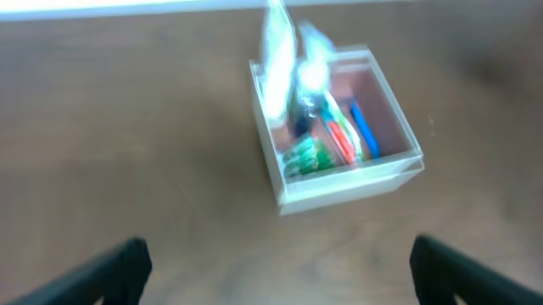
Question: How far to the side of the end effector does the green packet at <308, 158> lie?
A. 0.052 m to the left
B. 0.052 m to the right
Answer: B

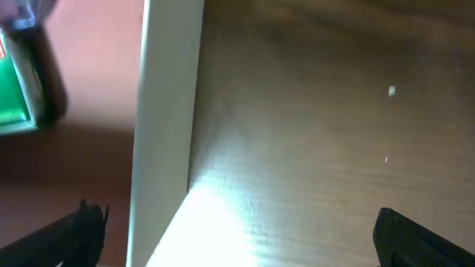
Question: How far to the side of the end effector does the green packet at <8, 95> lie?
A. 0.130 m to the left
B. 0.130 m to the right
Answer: A

